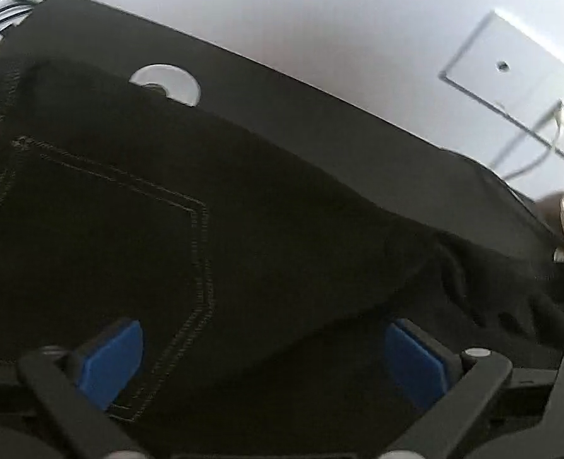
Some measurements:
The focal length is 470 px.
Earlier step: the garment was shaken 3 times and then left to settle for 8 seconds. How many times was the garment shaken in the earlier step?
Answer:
3 times
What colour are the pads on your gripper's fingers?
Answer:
The pads on my gripper's fingers are blue.
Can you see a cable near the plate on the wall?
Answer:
Yes, there's a cable there.
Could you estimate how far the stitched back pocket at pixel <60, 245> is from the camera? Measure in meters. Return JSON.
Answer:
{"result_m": 0.265}
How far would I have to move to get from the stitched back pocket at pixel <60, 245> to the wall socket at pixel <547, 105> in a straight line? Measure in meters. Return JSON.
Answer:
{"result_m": 0.473}
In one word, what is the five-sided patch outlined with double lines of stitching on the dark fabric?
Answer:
Pocket
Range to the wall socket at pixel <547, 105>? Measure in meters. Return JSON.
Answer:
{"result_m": 0.433}
